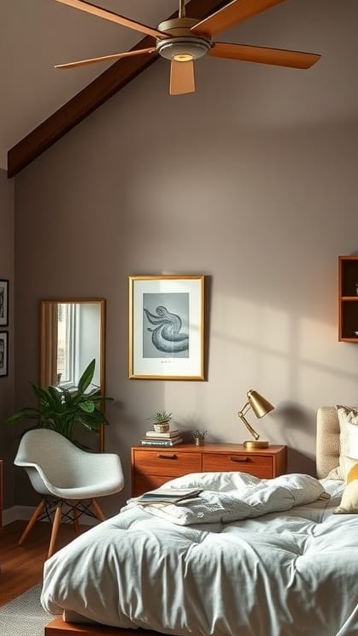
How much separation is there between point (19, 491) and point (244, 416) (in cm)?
187

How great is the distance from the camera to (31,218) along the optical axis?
641 cm

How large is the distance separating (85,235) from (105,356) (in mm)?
909

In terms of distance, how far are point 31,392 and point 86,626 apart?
3.33 meters

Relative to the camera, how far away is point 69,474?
18.7 ft

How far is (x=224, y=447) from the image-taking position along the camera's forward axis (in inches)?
222

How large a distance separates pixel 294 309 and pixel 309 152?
1044 millimetres

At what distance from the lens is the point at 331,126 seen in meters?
5.69

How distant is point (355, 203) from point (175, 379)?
5.61 ft

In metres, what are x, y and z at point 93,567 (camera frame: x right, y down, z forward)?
(-0.32, 0.95, 3.18)

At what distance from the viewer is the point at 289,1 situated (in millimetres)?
5748

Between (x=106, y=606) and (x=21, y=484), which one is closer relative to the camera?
(x=106, y=606)

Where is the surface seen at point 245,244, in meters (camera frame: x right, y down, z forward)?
(0.45, -0.50, 5.86)

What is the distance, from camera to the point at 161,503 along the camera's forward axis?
3.78 m

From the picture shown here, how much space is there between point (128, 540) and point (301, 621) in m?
0.73

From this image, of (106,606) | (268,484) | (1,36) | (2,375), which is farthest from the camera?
(2,375)

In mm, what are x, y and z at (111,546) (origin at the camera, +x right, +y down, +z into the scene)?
(-257, 875, 3228)

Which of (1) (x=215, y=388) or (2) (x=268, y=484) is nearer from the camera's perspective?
(2) (x=268, y=484)

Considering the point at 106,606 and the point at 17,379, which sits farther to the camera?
the point at 17,379

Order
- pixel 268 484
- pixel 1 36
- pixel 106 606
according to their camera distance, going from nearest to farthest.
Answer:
1. pixel 106 606
2. pixel 268 484
3. pixel 1 36

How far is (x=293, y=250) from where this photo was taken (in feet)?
18.8

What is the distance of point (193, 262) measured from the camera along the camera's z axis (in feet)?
19.7

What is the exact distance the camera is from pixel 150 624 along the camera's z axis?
10.2 ft
